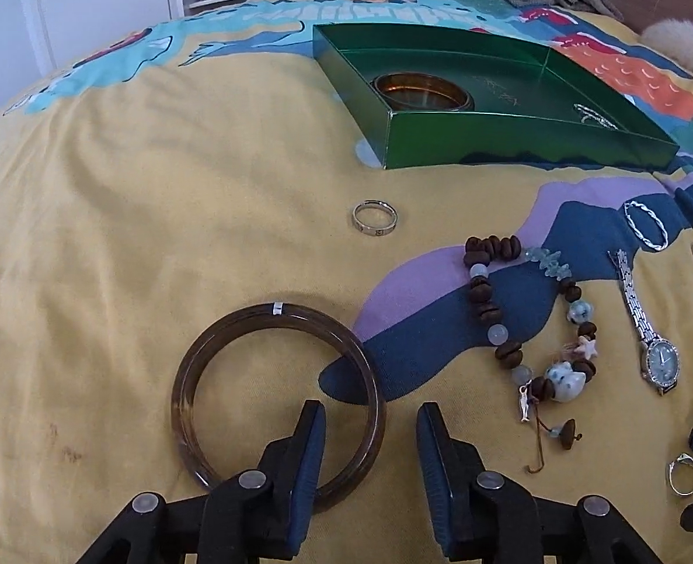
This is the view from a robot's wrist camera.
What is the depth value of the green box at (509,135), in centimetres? It's 18.5 cm away.
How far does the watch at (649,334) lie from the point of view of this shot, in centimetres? I'd estimate 12.6 cm.
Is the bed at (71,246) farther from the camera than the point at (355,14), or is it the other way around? Probably the point at (355,14).
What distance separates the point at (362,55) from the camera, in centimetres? Looks like 30.6 cm.
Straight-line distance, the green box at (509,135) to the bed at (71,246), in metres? Best guess: 0.253 m.
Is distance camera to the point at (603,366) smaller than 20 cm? yep
